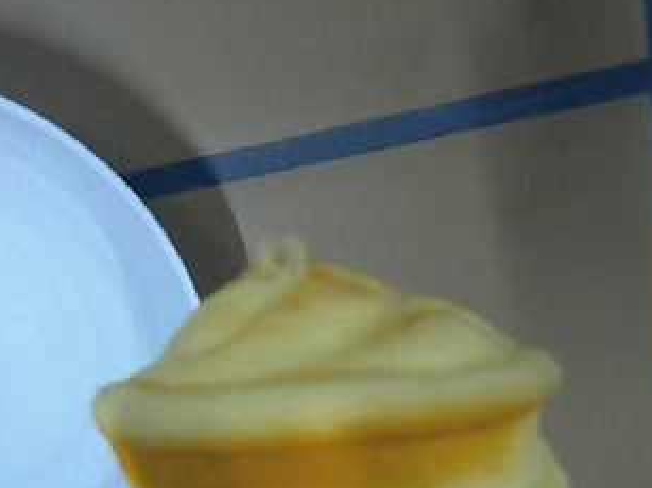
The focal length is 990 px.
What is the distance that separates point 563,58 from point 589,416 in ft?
0.404

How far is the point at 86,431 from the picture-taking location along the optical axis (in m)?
0.344

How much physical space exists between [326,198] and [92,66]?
0.271 feet

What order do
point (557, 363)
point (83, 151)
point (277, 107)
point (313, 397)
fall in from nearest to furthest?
point (313, 397), point (83, 151), point (277, 107), point (557, 363)

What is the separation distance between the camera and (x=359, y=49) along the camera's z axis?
302mm

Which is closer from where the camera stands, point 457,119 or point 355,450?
point 355,450

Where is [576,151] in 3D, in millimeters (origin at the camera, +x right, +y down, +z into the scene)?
(77, -28, 313)

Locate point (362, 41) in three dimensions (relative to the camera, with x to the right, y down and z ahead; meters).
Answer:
(0.010, -0.060, 0.301)

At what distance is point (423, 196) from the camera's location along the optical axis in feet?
1.039

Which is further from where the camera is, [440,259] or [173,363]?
[440,259]

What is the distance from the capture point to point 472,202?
31.8 centimetres

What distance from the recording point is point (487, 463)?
0.117 meters

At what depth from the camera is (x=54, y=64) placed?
0.994 ft

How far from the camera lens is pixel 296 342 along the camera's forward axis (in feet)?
0.384

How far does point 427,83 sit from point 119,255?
0.365 feet

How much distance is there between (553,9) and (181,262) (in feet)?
0.432

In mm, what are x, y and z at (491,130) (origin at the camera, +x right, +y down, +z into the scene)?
(50, -34, 310)

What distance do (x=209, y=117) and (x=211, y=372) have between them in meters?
0.201

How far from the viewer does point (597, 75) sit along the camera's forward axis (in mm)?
305

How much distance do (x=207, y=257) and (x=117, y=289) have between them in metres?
0.032

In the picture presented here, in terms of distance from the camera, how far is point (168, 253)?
0.973 feet

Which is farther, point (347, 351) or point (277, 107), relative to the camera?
point (277, 107)

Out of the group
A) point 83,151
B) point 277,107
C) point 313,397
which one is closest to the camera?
point 313,397
